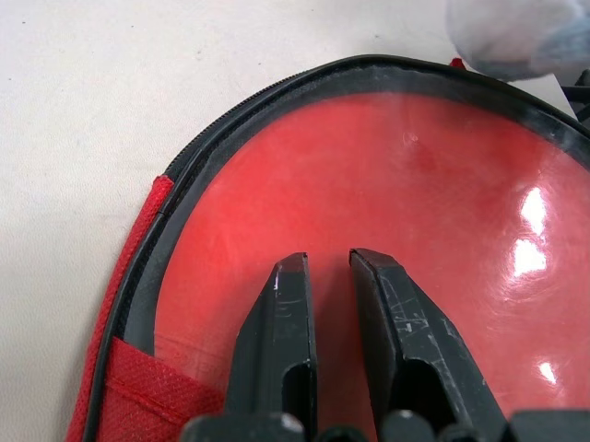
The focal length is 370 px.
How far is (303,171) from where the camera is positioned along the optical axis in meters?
0.120

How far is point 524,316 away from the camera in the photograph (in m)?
0.107

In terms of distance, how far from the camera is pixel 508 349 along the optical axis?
102 mm

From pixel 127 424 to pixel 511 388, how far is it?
96 millimetres

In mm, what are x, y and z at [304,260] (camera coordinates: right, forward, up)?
(3, 90, -9)

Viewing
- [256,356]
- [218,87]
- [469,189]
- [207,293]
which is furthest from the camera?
[218,87]

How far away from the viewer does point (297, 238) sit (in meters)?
0.108

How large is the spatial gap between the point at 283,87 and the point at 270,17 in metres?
0.080

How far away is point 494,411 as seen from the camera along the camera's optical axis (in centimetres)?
5.5

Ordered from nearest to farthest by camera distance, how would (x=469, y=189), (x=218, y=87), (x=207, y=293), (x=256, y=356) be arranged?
(x=256, y=356)
(x=207, y=293)
(x=469, y=189)
(x=218, y=87)

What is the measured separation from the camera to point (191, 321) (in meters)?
0.091

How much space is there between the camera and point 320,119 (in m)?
0.131

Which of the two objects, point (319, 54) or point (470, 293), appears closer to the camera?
point (470, 293)

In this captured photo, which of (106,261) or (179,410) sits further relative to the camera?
(106,261)

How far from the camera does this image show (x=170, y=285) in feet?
0.307

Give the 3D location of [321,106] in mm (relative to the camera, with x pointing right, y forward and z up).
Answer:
(10, 135, 43)

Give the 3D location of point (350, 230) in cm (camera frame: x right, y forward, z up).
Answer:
(1.8, 11.3, -0.2)

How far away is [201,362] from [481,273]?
0.087 m

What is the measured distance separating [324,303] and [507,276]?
0.060 m

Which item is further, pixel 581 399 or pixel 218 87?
pixel 218 87

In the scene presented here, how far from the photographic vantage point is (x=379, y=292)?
0.241 feet

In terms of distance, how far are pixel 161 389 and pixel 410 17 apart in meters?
0.216
